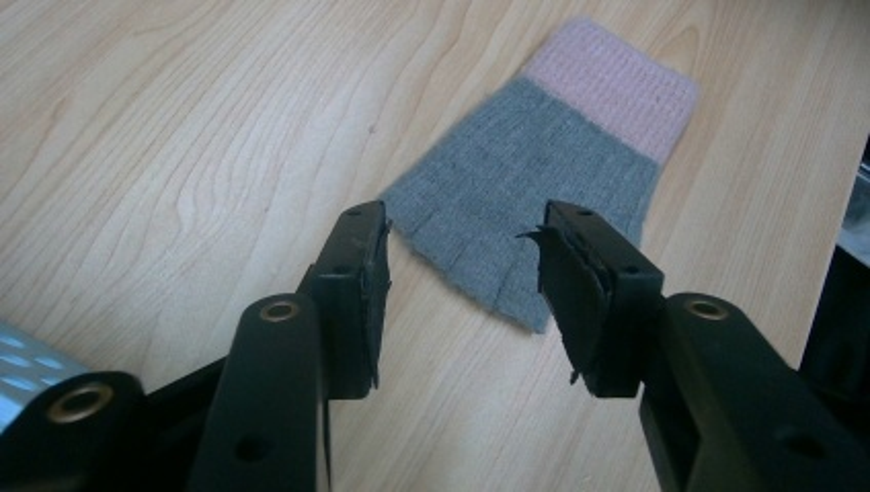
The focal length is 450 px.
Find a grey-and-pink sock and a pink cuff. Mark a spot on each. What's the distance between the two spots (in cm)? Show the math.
Grey-and-pink sock: pixel (569, 138), depth: about 22.6 cm
Pink cuff: pixel (633, 97), depth: about 23.4 cm
Gap across the image: about 4.4 cm
Depth gap = 23.4 - 22.6 = 0.8 cm
Total distance = sqrt(gap across the image^2 + depth gap^2) = sqrt(4.4^2 + 0.8^2) = 4.5 cm
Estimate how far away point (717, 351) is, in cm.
6.4
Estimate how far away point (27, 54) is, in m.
0.203
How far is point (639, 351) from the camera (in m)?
0.081
